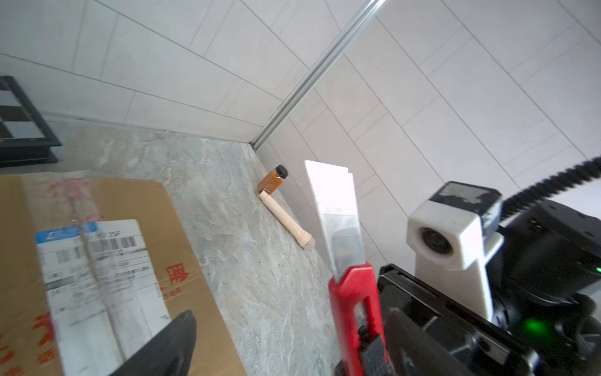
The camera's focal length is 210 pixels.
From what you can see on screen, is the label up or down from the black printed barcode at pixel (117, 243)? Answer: Down
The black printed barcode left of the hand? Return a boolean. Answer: True
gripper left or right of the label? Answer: Right
